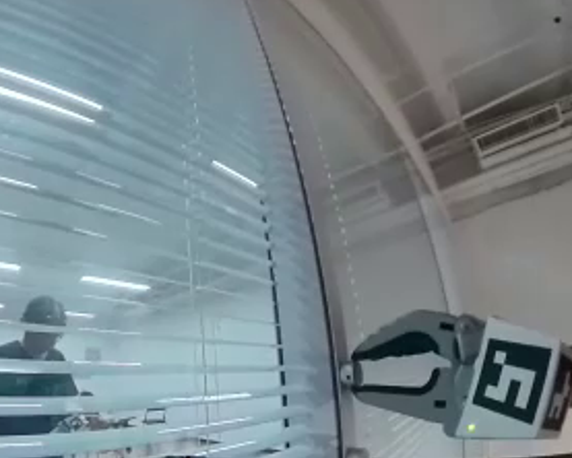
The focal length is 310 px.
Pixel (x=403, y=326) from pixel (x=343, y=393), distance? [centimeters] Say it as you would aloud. ten centimetres
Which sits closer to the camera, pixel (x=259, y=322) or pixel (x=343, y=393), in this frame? pixel (x=259, y=322)
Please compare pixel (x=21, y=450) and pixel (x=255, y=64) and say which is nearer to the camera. pixel (x=21, y=450)
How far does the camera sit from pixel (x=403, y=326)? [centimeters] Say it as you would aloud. thirty-one centimetres
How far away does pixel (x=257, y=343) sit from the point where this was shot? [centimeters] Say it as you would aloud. twenty-six centimetres
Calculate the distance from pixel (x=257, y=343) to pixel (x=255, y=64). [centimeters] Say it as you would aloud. forty-six centimetres
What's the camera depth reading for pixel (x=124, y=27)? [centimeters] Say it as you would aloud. twenty-nine centimetres
